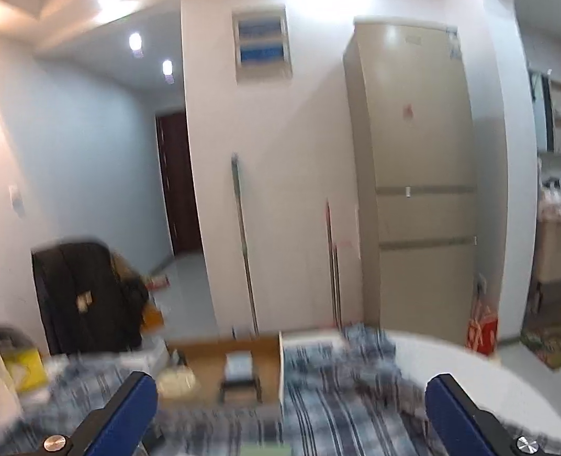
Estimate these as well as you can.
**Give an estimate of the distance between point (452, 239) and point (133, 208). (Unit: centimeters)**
I get 335.1 centimeters.

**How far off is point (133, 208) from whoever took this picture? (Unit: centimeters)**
It's roughly 353.7 centimeters from the lens.

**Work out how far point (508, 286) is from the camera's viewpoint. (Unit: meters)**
The camera is 1.473 meters from point (508, 286).

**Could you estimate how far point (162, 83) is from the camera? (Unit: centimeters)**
I'd say 377.3 centimeters.

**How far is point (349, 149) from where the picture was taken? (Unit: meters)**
1.795 meters, roughly.

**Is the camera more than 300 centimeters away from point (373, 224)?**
No

